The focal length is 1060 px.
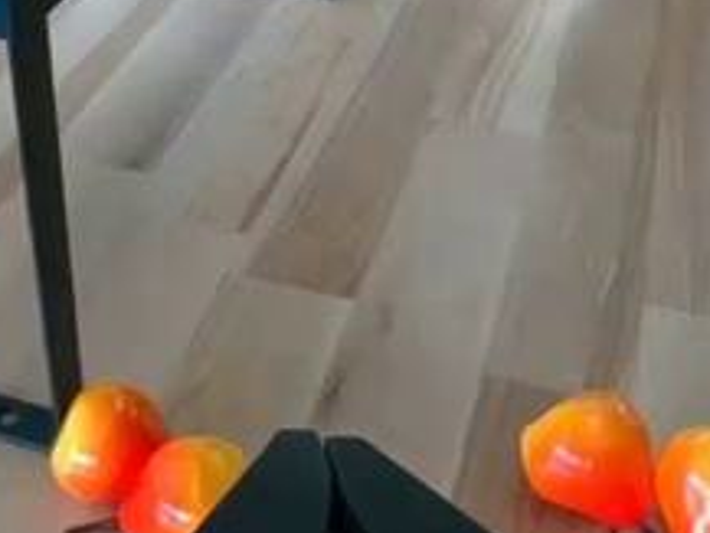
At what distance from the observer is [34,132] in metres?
0.232

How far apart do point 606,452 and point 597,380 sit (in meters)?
0.055

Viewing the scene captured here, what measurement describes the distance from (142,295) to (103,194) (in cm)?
5.8

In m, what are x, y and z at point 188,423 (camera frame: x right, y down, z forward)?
(-0.048, 0.045, 0.300)

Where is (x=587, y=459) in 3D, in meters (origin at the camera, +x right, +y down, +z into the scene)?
(0.058, 0.049, 0.274)

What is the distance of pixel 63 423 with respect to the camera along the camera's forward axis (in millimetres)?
276

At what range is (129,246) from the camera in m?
0.359

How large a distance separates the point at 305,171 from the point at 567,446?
167 millimetres

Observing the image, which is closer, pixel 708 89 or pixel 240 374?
pixel 240 374

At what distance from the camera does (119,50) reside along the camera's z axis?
1.525ft

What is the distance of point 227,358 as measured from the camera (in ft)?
1.054

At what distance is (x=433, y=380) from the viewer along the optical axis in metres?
0.322

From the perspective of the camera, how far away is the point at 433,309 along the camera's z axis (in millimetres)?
347

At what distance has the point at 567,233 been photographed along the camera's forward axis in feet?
1.260

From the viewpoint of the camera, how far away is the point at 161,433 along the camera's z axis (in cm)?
27.0

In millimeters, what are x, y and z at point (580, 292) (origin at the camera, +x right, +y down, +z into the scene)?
(72, 9, 359)

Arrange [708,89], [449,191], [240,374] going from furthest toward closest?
[708,89] > [449,191] > [240,374]

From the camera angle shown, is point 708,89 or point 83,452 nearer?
point 83,452

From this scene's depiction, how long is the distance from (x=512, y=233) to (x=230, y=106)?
0.424ft

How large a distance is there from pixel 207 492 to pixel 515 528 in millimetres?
84

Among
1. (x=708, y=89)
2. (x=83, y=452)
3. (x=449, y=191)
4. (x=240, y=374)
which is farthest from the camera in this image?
(x=708, y=89)

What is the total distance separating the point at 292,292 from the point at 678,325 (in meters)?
0.123
